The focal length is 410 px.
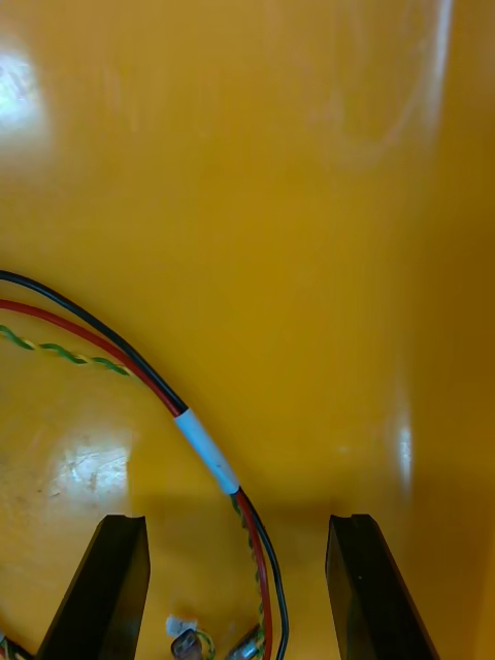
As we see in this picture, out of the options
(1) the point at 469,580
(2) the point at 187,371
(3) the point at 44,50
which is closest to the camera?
(3) the point at 44,50

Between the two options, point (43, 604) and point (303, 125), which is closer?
point (303, 125)

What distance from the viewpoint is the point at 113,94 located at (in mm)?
74

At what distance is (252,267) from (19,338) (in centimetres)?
5.5

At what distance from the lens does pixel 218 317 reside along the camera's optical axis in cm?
8.8

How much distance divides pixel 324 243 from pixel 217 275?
2.3 cm

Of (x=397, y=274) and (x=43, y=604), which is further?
(x=43, y=604)

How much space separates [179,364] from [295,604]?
8.4cm

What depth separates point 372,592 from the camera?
0.082 meters

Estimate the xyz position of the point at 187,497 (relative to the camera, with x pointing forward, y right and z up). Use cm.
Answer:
(10.6, -1.3, -4.4)

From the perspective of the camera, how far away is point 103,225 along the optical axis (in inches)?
3.23

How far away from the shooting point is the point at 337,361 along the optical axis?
0.299 feet

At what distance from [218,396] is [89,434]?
0.034 m

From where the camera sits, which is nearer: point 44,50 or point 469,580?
point 44,50

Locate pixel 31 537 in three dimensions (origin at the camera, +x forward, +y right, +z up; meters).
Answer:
(0.112, -0.058, -0.058)

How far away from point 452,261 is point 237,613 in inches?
4.51

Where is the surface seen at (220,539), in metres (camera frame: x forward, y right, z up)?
(0.111, -0.005, -0.057)

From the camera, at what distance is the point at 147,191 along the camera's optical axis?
0.080 m

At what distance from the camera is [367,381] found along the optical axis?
0.304 ft

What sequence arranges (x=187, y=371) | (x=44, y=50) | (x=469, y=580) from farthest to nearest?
(x=469, y=580) > (x=187, y=371) > (x=44, y=50)

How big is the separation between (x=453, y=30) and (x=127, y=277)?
0.074 metres

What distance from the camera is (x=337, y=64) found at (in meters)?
0.071

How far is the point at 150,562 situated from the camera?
0.114 metres
